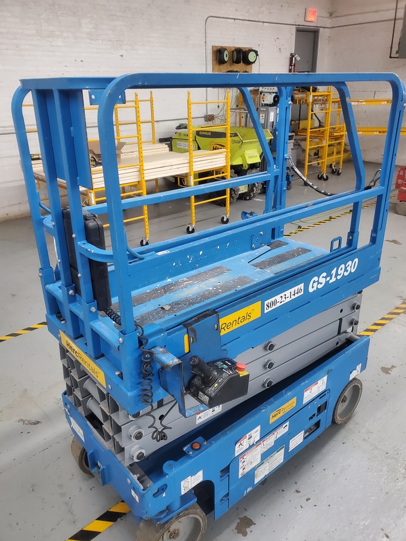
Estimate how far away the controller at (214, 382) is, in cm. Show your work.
Edges: (188, 384), (248, 384)
Real size ≈ 21.9 cm
Apparent size = 248 - 188 = 60 px
Focal length ≈ 410 px
Distance from the camera = focal length × real size / apparent size = 410 × 21.9 / 60 = 149.7 cm
